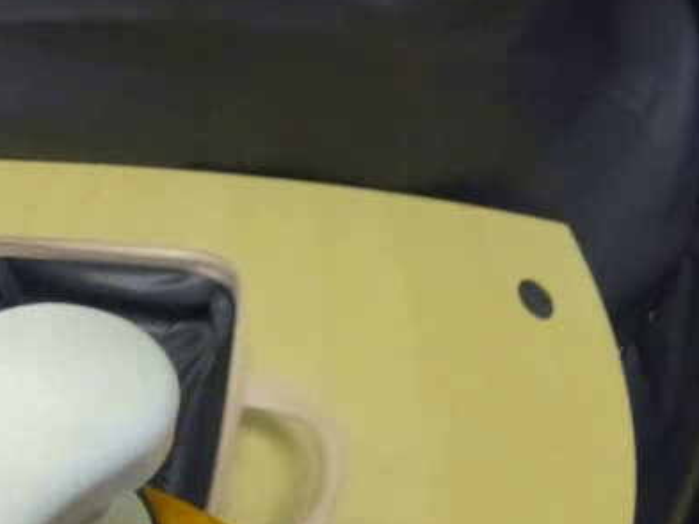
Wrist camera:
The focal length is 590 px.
### Find the depth of the wooden counter @ <408, 354>. (Unit: m)
approximately 0.475 metres

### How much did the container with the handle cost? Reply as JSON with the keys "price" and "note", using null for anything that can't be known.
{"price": null, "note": "The photo doesn't show what the container cost, so I can't tell."}

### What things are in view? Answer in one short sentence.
A yellowish board-like surface with a dark oval spot, a dark-lined container with a handle, a rounded white object, a bit of something orange and dark material around the edge.

### Which is nearer in depth, the point @ <36, 496> or the spot at pixel <441, 249>?
the point @ <36, 496>

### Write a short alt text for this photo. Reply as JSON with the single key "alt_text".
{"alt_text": "A rounded white object over a dark-lined, handled tray on a yellowish surface, with dark material behind."}

